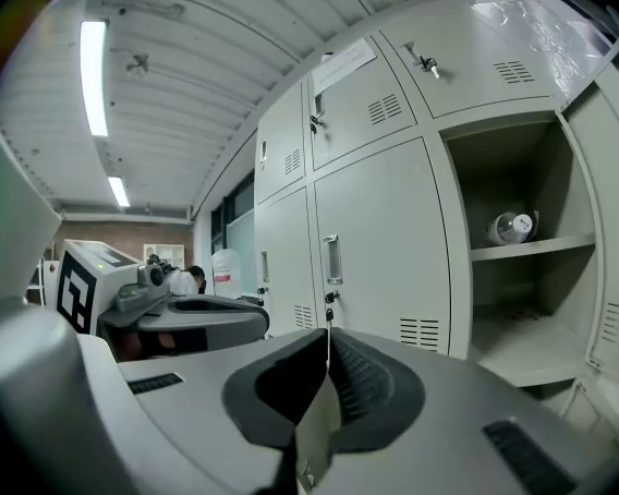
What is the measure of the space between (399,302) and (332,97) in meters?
0.538

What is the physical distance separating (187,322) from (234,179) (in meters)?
3.035

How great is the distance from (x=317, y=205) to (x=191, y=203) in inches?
189.75

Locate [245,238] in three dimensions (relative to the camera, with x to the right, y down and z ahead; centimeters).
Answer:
(-99.0, -14.2, 250.9)

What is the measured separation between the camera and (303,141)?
44.3cm

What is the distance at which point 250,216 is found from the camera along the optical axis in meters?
2.420

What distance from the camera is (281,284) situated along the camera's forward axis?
1.642 ft

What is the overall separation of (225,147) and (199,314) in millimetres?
2853

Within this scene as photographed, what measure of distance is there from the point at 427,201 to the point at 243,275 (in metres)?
2.677

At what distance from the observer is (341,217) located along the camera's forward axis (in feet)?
1.142

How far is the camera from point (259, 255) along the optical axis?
59.1 centimetres

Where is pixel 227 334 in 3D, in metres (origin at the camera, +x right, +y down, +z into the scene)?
(-0.064, 0.066, 0.114)

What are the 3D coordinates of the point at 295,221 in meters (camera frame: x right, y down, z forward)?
(-0.038, -0.071, 0.454)

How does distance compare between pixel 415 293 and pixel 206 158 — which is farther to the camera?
pixel 206 158

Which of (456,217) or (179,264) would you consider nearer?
(456,217)

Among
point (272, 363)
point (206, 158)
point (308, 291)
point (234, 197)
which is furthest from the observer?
point (234, 197)

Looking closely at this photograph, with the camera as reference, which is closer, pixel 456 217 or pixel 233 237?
pixel 456 217

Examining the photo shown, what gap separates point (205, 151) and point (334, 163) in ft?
9.069

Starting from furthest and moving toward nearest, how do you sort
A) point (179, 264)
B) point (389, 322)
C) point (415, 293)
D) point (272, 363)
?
point (179, 264) → point (389, 322) → point (415, 293) → point (272, 363)

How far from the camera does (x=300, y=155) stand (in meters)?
0.449

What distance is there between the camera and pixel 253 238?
231.5 centimetres

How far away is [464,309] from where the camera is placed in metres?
0.181

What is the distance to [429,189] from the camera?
0.726ft
